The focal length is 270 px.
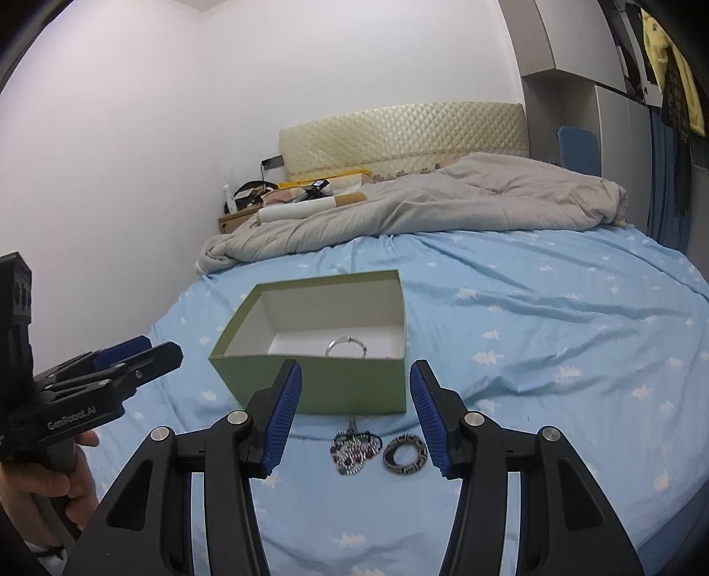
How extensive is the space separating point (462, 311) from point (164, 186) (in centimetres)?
153.8

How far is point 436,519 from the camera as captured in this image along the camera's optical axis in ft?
0.627

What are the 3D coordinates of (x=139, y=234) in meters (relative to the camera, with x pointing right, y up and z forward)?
(-1.031, 0.301, 0.999)

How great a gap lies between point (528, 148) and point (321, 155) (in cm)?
150.9

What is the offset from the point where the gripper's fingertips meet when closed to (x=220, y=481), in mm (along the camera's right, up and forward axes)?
(-34, -9, -79)

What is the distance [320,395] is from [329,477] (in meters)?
0.103

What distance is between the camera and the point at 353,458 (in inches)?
10.65

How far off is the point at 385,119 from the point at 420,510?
1.934 m

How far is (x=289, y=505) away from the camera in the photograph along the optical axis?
0.752 ft

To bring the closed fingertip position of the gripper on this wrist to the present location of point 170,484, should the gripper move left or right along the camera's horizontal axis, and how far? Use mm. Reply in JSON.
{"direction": "left", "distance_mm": 49}

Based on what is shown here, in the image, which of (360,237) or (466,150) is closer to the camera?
(360,237)

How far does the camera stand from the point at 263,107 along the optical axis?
5.204 feet

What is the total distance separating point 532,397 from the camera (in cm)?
28.0

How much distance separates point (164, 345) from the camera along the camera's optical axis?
0.484 feet

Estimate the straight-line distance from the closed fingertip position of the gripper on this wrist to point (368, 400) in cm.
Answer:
19.9

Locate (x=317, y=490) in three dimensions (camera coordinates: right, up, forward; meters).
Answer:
(-0.038, -0.214, 0.244)

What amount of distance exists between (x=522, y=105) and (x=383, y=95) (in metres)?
1.033

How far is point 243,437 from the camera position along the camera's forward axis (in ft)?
0.227

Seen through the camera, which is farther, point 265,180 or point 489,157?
point 265,180

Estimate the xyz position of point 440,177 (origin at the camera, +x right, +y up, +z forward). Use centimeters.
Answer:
(43.9, 59.5, 122.1)

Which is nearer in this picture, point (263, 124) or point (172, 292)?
point (172, 292)

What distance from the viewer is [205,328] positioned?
1.878ft

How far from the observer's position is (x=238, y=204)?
173.4cm

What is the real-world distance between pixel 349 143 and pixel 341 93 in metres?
0.402

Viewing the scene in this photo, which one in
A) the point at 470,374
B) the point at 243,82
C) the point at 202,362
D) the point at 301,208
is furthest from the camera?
the point at 243,82

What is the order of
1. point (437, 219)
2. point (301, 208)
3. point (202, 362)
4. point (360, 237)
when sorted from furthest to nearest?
point (301, 208) > point (360, 237) > point (437, 219) > point (202, 362)

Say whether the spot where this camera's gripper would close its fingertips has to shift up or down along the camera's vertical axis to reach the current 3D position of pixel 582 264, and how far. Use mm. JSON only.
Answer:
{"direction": "up", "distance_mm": 115}
